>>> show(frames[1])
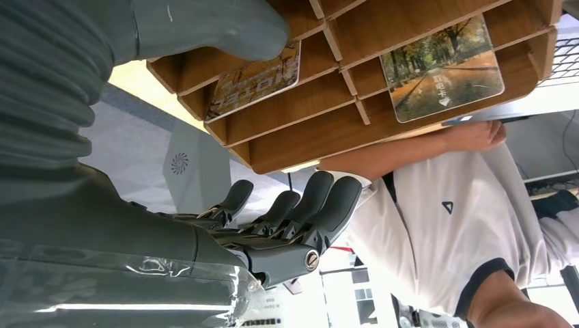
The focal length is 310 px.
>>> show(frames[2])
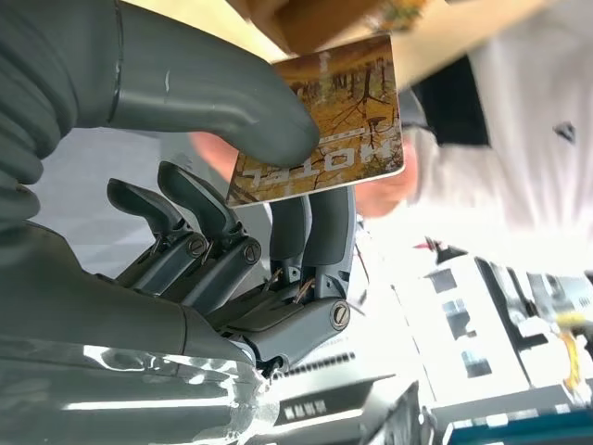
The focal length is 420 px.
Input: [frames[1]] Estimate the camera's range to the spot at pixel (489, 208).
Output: 23.6 inches.
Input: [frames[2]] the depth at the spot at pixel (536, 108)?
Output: 21.4 inches.
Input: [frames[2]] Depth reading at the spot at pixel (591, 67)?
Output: 20.6 inches.
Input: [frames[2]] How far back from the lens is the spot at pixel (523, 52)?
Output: 21.7 inches.
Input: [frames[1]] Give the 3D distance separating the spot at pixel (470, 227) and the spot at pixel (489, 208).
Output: 2.2 inches.
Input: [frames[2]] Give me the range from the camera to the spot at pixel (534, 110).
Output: 21.4 inches.
